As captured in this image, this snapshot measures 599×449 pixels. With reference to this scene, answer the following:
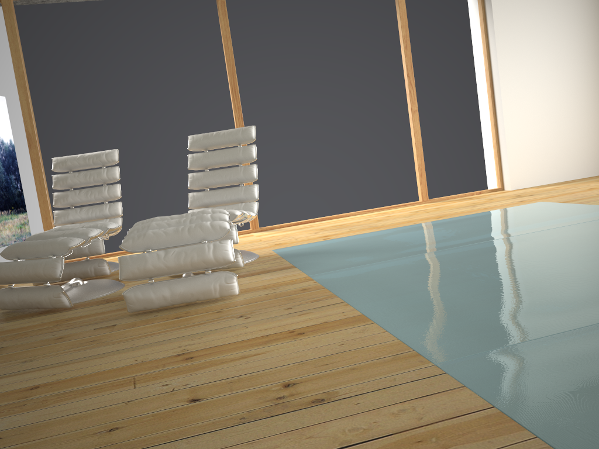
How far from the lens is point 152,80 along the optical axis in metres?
4.91

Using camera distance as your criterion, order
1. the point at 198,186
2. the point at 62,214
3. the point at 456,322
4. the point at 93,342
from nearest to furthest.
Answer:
the point at 456,322 → the point at 93,342 → the point at 198,186 → the point at 62,214

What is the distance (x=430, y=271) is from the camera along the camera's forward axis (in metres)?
2.62

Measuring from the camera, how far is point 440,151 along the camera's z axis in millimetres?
5662

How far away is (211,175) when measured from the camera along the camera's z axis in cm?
397

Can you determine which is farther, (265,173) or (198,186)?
(265,173)

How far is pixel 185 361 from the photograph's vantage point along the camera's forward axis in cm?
183

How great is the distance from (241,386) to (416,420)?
557 millimetres

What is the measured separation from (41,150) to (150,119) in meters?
1.00

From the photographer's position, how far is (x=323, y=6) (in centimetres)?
526

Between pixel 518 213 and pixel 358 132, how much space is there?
1.93m

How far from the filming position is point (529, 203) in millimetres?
4509

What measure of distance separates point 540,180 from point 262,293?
14.2 ft

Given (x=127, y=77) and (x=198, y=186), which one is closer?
(x=198, y=186)

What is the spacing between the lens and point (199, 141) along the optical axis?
4.07 m

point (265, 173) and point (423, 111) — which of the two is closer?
point (265, 173)

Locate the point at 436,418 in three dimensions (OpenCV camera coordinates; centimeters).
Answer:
(32, 49, 122)

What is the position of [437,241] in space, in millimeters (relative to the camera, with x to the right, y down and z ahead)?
(902, 211, 3396)

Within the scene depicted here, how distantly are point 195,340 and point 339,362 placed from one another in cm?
68

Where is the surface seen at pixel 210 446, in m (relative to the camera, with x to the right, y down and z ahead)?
(-0.21, 0.57, 1.24)

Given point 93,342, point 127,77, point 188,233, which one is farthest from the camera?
point 127,77

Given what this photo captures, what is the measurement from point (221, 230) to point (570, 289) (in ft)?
5.30

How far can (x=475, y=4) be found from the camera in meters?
5.67
